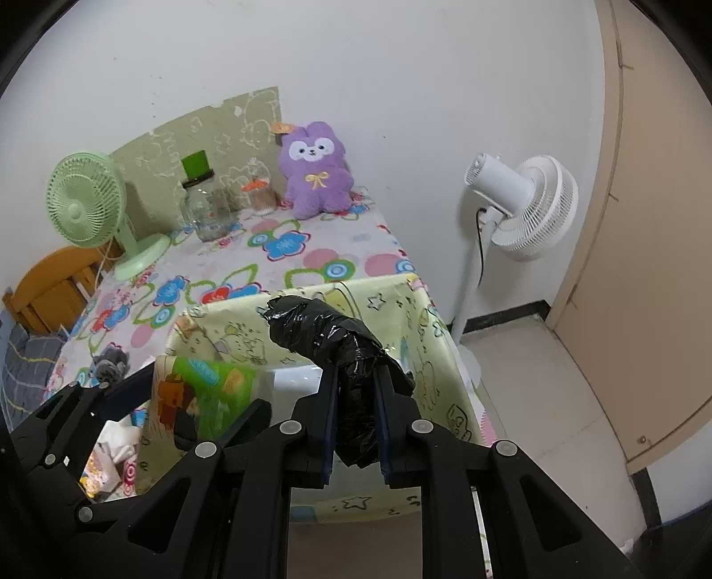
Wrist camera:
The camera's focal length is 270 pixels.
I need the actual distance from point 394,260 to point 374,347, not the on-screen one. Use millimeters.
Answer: roughly 281 mm
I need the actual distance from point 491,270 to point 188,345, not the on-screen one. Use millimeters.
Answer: roughly 971 mm
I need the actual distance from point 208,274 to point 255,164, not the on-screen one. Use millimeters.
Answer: roughly 304 mm
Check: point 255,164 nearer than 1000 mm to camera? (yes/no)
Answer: yes
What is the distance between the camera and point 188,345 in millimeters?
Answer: roughly 186 mm
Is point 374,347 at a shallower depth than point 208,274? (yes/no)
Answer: yes
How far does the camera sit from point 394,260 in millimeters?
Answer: roughly 381 mm
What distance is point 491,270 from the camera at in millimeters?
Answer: roughly 907 mm
